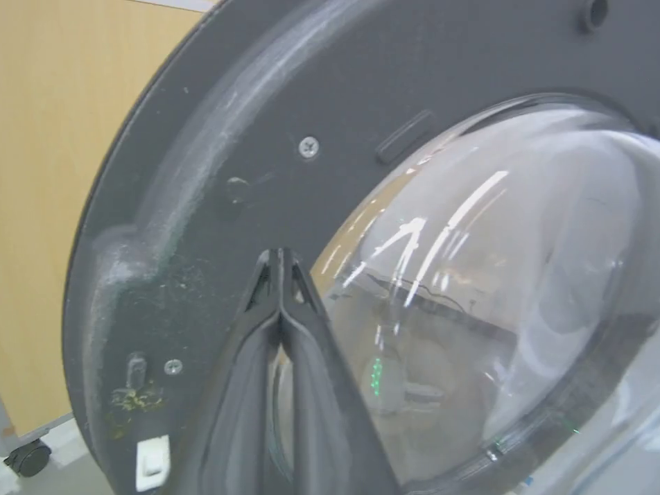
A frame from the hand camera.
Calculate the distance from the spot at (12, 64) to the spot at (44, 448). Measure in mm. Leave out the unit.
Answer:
617
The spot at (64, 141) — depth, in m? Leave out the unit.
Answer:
0.383
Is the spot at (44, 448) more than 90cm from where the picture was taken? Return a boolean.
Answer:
False
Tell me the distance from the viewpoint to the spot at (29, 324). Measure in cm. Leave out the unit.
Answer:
42.8
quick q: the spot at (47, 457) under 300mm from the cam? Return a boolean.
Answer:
False
